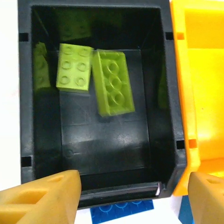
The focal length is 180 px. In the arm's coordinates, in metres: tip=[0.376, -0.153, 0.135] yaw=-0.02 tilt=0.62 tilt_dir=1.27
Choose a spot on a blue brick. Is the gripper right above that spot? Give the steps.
Blue brick: pixel (123, 212)
Spot straight below the gripper: (114, 157)
Gap right in the picture: about 0.008 m
Gap up in the picture: about -0.054 m
Picture right, in the arm's axes = (cos(yaw), sin(yaw)) = (cos(-0.02), sin(-0.02)) = (1.000, -0.020)
Picture up, in the arm's axes = (-sin(yaw), cos(yaw)) = (0.020, 1.000)
Move = gap right * picture right + gap up * picture up = 0.008 * (1.000, -0.020) + (-0.054) * (0.020, 1.000) = (0.007, -0.054) m
Goal = tip + move = (0.376, -0.153) + (0.007, -0.054) = (0.383, -0.207) m
Length of the move = sqrt(0.007^2 + (-0.054)^2) = 0.054 m
Lined up (within 0.02 m)? 0.054 >= 0.02, so no
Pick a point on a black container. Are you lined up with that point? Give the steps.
Black container: pixel (26, 93)
Spot straight below the gripper: (114, 157)
Gap right in the picture: about -0.071 m
Gap up in the picture: about 0.052 m
Picture right, in the arm's axes = (cos(yaw), sin(yaw)) = (cos(-0.02), sin(-0.02)) = (1.000, -0.020)
Picture up, in the arm's axes = (-sin(yaw), cos(yaw)) = (0.020, 1.000)
Move = gap right * picture right + gap up * picture up = -0.071 * (1.000, -0.020) + 0.052 * (0.020, 1.000) = (-0.070, 0.053) m
Goal = tip + move = (0.376, -0.153) + (-0.070, 0.053) = (0.306, -0.100) m
Length of the move = sqrt((-0.070)^2 + 0.053^2) = 0.088 m
Lined up (within 0.02 m)? 0.088 >= 0.02, so no
